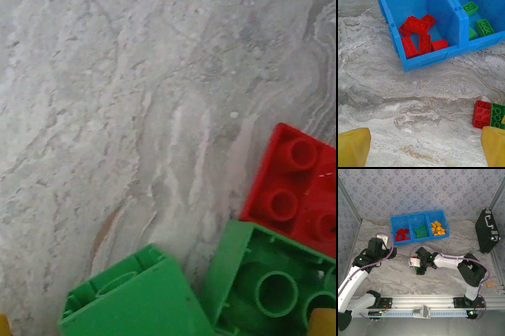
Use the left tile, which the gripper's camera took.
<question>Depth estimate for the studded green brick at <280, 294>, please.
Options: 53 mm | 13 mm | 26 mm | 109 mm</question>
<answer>109 mm</answer>
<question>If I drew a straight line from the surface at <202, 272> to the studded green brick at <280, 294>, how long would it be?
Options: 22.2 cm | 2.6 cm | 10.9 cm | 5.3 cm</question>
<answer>2.6 cm</answer>
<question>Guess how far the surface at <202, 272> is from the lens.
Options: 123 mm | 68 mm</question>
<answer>123 mm</answer>
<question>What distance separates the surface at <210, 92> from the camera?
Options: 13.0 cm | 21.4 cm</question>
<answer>13.0 cm</answer>
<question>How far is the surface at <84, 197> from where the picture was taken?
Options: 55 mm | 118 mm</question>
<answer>118 mm</answer>
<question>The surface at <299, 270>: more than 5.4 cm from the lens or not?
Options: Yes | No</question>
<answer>Yes</answer>
